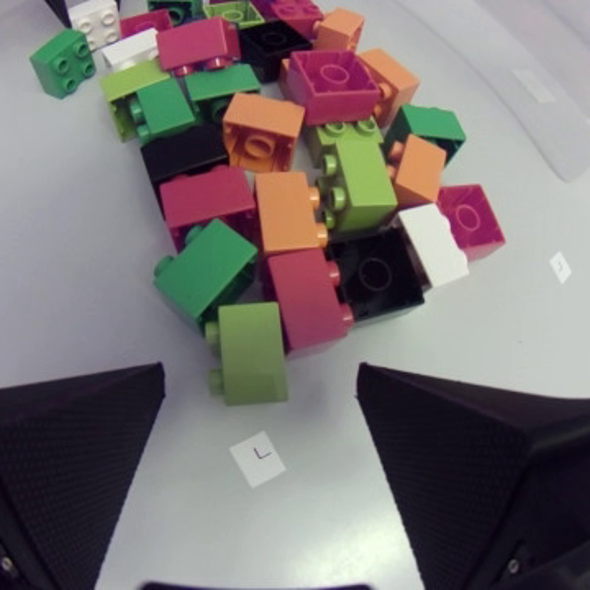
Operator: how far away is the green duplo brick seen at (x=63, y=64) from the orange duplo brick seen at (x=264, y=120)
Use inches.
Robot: About 5.1 in apart.
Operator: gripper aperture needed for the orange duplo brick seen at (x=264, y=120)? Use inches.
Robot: 1.2 in wide.
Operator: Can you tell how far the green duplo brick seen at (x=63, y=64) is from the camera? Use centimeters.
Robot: 16.5 cm or so.
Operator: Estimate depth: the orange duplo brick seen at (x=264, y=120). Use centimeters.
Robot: Somewhere near 14.3 cm.
